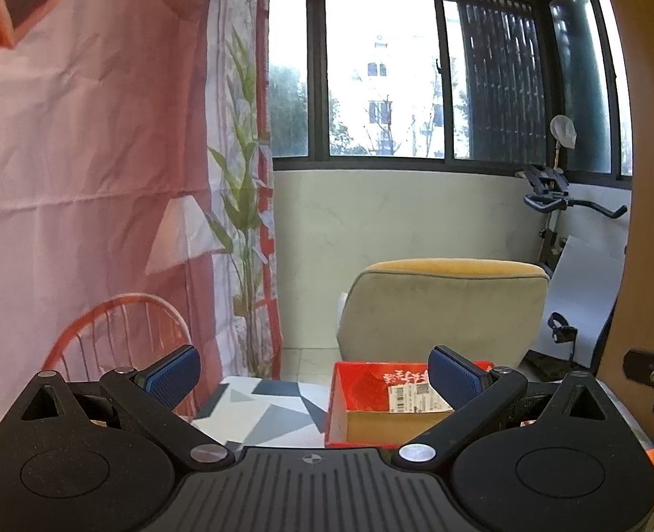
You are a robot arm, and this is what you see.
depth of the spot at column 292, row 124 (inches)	75
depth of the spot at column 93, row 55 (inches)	13
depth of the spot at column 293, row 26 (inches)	69
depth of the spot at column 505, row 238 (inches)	74
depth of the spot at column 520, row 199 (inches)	72
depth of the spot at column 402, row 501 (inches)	2
